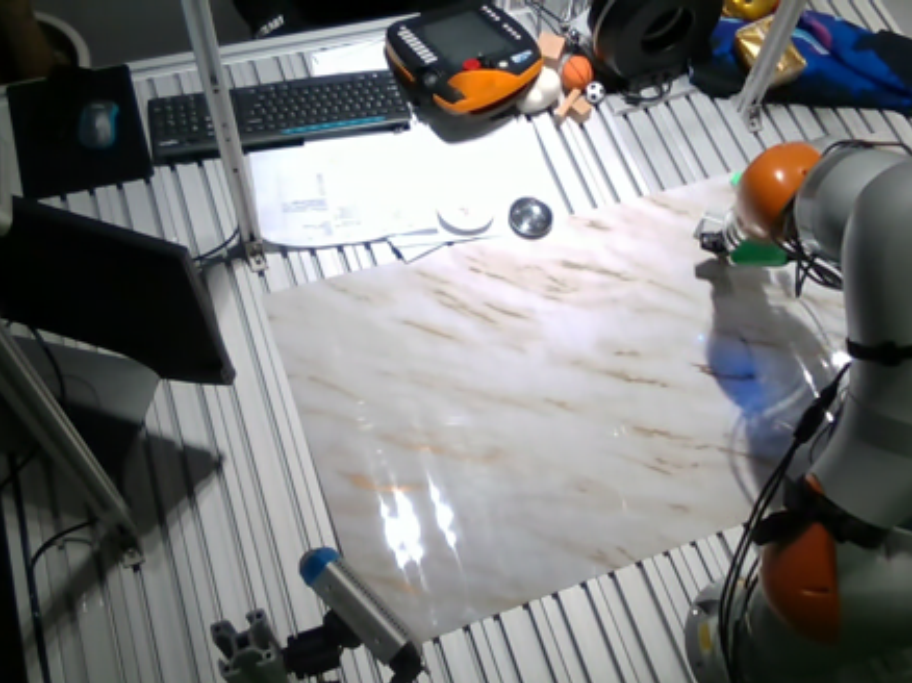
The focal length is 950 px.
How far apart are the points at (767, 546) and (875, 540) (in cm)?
11.1
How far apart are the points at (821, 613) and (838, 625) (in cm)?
2.1
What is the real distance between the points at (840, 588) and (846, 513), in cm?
7.8
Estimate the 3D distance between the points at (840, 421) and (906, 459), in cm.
8.3
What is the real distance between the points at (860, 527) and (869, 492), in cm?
3.7
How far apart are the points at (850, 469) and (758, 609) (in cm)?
18.3
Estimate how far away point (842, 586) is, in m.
0.96
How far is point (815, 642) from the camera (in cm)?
98.6
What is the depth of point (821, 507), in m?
0.96
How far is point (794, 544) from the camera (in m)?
0.97
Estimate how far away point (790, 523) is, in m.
0.99
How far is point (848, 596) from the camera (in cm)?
95.7
